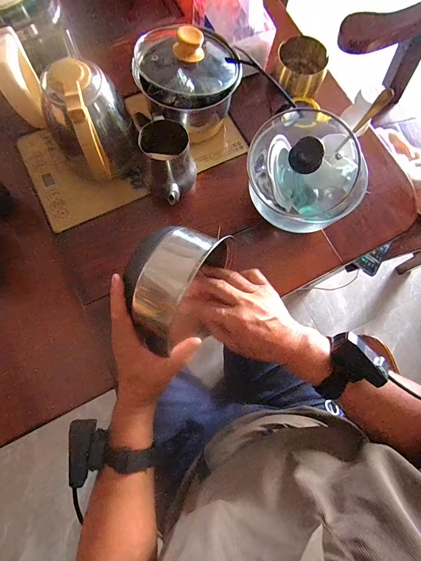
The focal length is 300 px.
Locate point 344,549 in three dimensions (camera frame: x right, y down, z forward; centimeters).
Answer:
(10.3, 20.6, 22.9)

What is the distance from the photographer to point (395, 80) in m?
0.789

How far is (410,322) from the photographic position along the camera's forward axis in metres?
1.122

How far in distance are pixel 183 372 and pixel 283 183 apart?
0.446 metres

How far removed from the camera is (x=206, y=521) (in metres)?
0.299

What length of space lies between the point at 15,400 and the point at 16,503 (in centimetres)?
77.1

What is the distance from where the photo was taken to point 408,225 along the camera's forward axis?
0.518 m

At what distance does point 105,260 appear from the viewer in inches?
20.74

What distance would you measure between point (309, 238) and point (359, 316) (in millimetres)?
754

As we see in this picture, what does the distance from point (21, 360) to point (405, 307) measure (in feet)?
4.041

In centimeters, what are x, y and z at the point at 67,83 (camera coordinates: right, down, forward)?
(-17.8, -24.6, 37.5)

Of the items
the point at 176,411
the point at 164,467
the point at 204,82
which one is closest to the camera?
the point at 204,82

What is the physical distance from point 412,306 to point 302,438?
0.970 m

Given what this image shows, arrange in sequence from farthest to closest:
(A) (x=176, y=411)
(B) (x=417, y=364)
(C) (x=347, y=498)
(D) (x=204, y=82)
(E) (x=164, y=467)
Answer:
(B) (x=417, y=364) → (A) (x=176, y=411) → (E) (x=164, y=467) → (D) (x=204, y=82) → (C) (x=347, y=498)

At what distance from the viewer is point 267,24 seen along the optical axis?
1.614ft

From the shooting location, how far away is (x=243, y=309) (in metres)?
0.383

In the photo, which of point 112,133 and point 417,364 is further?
point 417,364

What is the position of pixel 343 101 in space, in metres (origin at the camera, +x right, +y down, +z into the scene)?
(0.259, -0.348, 0.584)

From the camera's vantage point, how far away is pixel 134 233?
1.750ft

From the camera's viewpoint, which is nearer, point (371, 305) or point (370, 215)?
point (370, 215)

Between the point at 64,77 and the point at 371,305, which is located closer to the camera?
the point at 64,77

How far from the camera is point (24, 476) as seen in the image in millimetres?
944

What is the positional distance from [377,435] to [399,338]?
34.73 inches
